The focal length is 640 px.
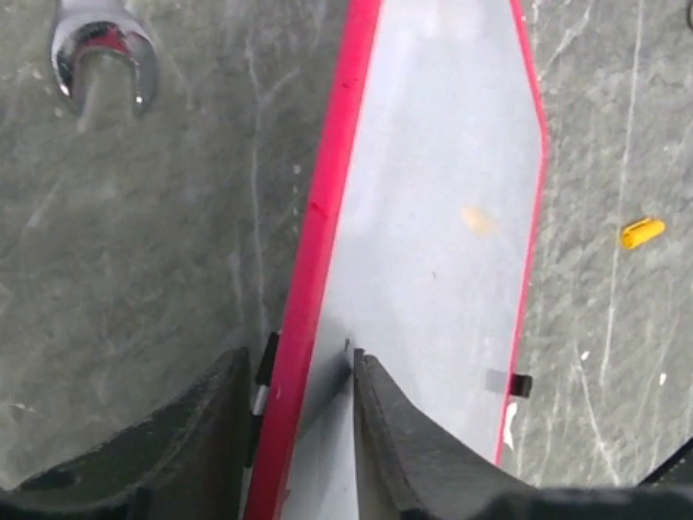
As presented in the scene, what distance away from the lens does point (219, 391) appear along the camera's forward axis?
110mm

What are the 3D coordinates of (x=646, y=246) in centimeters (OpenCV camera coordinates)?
(22.6, -1.0, 48.4)

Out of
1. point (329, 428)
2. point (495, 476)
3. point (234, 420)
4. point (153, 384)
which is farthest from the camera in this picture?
point (153, 384)

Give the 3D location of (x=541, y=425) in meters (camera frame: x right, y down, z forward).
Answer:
(0.134, 0.114, 0.434)

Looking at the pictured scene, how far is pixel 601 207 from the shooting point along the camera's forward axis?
1.480 ft

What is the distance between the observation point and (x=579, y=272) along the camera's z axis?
0.443 meters

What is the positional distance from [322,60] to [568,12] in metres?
0.192

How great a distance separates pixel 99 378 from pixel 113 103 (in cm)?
11.7

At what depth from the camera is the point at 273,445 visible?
124 mm

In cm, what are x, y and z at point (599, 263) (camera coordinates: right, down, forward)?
(18.0, 0.3, 45.5)

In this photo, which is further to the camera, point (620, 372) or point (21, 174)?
point (620, 372)

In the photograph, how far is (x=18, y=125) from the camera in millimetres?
247

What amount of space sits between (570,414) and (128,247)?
0.331m

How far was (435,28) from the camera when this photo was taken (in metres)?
0.186

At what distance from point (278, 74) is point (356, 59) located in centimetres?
17.5

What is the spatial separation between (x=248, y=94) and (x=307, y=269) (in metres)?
0.189

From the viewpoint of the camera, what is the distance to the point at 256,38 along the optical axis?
0.300 m

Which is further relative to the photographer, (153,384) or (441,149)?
(153,384)

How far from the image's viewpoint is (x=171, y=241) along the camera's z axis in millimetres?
284

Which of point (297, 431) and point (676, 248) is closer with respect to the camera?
point (297, 431)

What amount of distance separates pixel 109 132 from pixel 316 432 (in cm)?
18.4

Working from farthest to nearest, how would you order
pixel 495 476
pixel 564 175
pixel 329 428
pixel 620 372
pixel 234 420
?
pixel 620 372 > pixel 564 175 > pixel 329 428 > pixel 234 420 > pixel 495 476

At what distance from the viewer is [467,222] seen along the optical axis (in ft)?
0.767
